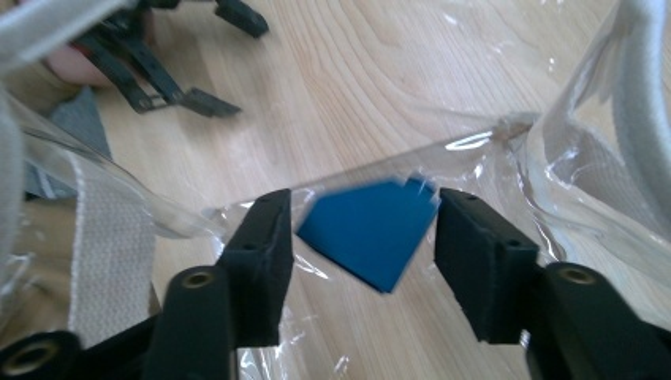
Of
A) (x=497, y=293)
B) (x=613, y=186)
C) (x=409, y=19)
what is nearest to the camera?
(x=497, y=293)

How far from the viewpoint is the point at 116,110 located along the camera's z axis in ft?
0.959

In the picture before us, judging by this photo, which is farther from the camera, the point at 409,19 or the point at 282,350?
the point at 409,19

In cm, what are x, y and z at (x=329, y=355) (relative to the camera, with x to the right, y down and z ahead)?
(-0.3, 11.9, 24.8)

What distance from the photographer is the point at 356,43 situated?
11.12 inches

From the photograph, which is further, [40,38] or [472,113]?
[472,113]

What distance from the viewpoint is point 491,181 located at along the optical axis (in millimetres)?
256

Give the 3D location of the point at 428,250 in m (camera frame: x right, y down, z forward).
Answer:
(0.069, 0.044, 0.254)

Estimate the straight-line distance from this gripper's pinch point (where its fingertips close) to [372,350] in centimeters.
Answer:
17.2

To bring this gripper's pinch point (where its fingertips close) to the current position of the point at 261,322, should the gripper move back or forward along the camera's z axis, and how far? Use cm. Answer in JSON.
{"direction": "back", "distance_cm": 3.8}

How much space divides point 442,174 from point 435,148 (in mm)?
21

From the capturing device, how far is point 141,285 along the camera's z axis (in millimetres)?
126

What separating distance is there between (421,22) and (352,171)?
0.137 meters

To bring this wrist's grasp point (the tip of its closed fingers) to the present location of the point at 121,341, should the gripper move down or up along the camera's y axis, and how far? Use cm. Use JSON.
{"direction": "down", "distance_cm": 1.9}

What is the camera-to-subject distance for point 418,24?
28.1cm

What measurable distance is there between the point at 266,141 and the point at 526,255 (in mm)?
233

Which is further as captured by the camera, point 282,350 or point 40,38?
point 282,350

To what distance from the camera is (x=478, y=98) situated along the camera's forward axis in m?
0.267

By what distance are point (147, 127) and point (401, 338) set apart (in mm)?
263

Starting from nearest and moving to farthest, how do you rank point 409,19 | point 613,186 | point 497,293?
point 497,293, point 613,186, point 409,19

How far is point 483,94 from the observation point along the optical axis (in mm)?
267

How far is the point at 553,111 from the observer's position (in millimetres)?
261

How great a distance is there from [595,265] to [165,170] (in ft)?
1.097

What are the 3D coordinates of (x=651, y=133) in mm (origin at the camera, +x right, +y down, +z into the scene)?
(61, -11, 65)

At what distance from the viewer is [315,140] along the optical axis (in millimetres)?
273

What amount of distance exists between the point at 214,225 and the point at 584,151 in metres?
0.287

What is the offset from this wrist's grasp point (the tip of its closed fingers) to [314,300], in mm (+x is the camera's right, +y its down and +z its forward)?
(-24, 73, 143)
